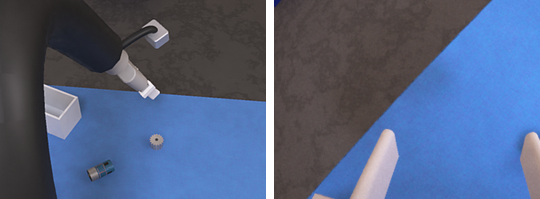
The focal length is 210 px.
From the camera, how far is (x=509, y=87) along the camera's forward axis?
0.207m

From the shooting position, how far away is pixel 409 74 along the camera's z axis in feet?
3.051

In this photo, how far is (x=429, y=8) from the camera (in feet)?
3.057

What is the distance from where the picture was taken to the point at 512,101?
205 millimetres

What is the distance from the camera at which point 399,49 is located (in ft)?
3.141

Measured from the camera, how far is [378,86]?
3.198ft
